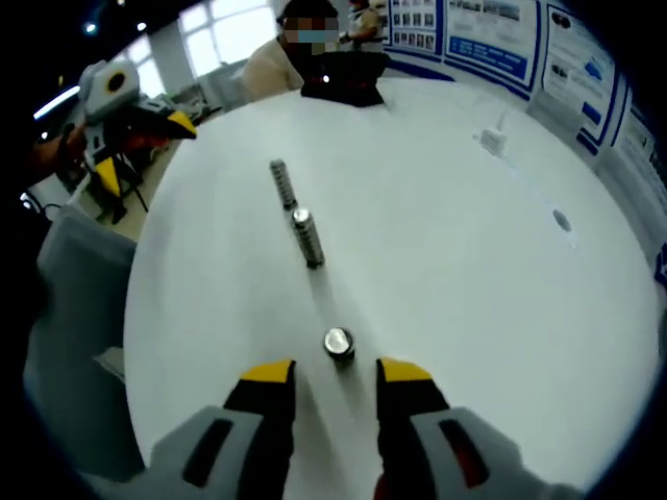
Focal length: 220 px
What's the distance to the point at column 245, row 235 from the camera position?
Approx. 20.7 centimetres
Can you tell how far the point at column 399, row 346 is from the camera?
Approx. 14.0 centimetres
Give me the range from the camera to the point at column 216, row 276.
Approx. 18.4 centimetres
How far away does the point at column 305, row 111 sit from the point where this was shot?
Approx. 38.3 centimetres
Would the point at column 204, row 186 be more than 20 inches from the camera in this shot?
No
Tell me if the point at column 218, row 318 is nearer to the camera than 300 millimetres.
Yes
